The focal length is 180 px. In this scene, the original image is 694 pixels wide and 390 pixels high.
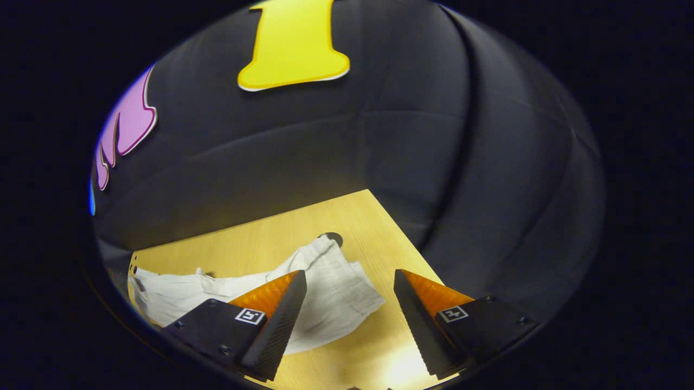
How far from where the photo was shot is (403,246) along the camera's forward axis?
0.881ft

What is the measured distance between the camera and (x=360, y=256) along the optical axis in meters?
0.263

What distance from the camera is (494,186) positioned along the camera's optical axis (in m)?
0.244

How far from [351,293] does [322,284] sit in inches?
1.64

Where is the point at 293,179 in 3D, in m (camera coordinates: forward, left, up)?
(0.321, 0.105, 0.044)

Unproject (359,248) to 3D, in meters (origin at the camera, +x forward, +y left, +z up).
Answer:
(0.277, -0.020, -0.094)

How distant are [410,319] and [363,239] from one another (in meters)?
0.213

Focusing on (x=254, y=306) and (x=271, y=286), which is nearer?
(x=254, y=306)

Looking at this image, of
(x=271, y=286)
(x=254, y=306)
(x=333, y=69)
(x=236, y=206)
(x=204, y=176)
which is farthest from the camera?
(x=236, y=206)

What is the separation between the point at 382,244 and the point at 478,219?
0.763 feet

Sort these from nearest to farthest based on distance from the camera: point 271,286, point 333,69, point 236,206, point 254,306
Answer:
point 254,306 < point 271,286 < point 333,69 < point 236,206

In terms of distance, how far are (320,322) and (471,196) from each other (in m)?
0.368

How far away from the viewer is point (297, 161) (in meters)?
0.295

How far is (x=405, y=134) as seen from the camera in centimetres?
29.2

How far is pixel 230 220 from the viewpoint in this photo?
33.4 cm

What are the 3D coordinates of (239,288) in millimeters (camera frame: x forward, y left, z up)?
(205, 175, -164)

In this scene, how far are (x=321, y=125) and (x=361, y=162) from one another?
0.117 meters

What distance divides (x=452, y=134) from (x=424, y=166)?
10.1 cm

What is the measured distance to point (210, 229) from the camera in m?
0.322

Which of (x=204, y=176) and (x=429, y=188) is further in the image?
(x=429, y=188)

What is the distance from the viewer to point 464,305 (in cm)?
6.2

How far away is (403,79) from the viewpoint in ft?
0.716

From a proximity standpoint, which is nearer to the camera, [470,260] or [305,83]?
[305,83]
